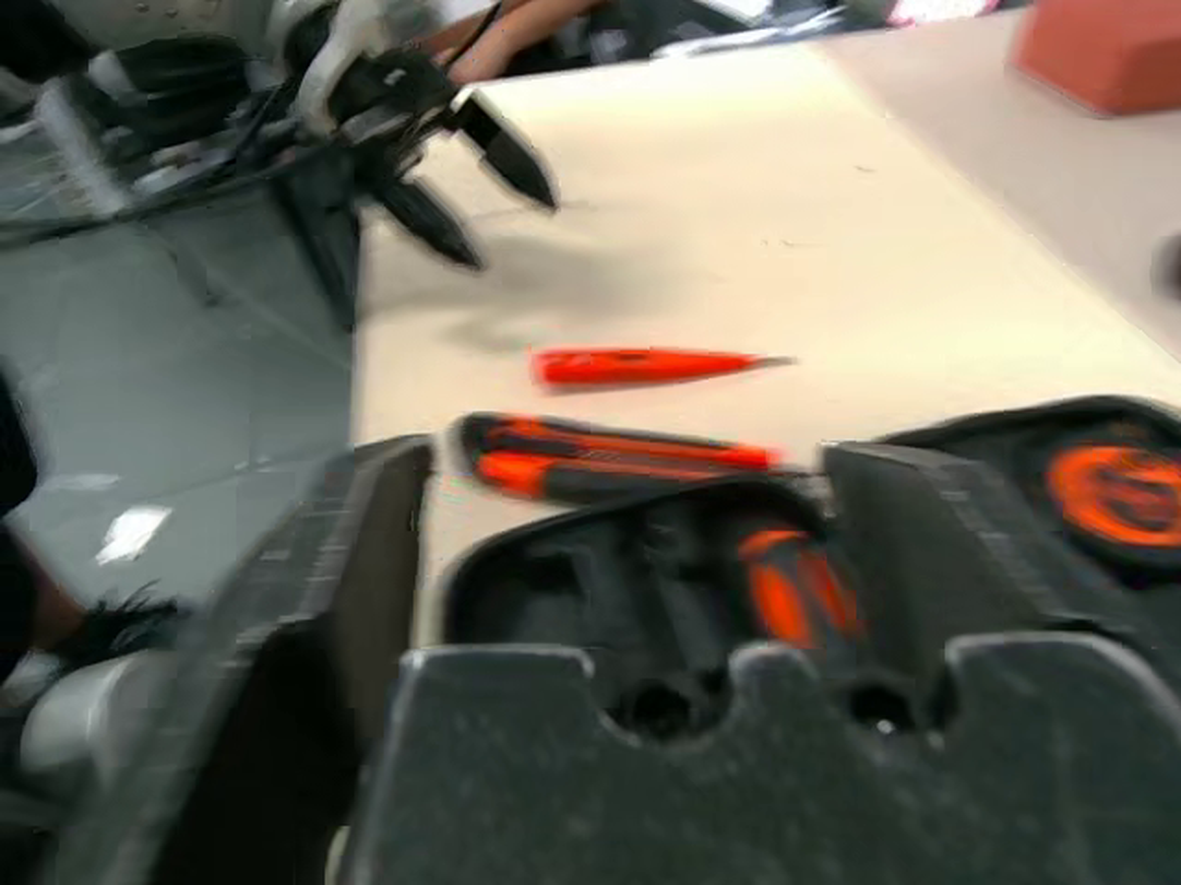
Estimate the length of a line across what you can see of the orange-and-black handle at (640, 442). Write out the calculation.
Actual size ~ 12.8 cm
Endpoints: (459, 436), (760, 446)
Size in pixels = sqrt((760 - 459)**2 + (446 - 436)**2) = 301 px
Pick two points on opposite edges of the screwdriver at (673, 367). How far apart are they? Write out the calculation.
Actual size ~ 10.4 cm
Endpoints: (534, 367), (753, 367)
Size in pixels = 753 - 534 = 219 px
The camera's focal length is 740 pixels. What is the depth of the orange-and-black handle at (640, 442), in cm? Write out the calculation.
Distance = focal length * actual size / size in pixels = 740 * 12.8 / 301 = 31.5 cm
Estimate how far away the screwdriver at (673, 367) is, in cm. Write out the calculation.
Distance = focal length * actual size / size in pixels = 740 * 10.4 / 219 = 35.1 cm
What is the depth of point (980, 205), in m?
0.440
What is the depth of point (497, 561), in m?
0.254
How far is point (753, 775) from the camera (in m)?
0.049
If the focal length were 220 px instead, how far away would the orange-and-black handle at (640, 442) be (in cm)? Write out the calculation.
Distance = focal length * actual size / size in pixels = 220 * 12.8 / 301 = 9.4 cm
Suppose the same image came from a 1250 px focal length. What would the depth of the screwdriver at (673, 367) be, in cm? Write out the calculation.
Distance = focal length * actual size / size in pixels = 1250 * 10.4 / 219 = 59.4 cm
